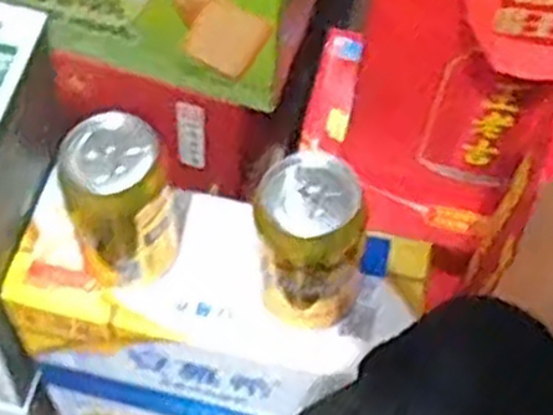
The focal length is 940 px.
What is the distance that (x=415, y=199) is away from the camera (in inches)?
42.12

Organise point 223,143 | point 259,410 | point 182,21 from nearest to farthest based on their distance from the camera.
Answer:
1. point 259,410
2. point 182,21
3. point 223,143

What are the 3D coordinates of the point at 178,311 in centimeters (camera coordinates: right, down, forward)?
(-6.4, 6.8, 61.1)

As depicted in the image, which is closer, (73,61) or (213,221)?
(213,221)

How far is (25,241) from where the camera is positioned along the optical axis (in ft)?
2.041

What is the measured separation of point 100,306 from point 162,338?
1.80 inches

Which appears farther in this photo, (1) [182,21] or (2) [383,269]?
(1) [182,21]

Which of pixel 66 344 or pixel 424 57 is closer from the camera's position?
pixel 66 344

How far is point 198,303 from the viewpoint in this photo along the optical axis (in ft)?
2.003

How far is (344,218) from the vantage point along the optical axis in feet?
1.704

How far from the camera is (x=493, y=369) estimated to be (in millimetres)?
319

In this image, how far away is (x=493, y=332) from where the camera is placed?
0.327 metres

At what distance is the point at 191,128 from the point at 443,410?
74.3 centimetres

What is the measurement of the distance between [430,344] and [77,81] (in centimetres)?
75.3

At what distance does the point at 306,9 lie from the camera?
0.911 meters

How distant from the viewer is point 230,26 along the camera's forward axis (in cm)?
86.8

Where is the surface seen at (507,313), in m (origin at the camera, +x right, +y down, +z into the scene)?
(0.079, 0.036, 0.330)

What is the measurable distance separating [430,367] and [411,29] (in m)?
0.604

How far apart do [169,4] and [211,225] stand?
313mm

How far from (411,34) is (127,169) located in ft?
1.417

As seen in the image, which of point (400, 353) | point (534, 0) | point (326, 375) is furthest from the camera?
point (534, 0)

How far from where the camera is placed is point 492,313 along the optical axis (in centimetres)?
32.9

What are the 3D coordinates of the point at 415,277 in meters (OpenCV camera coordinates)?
(0.090, 0.045, 0.617)
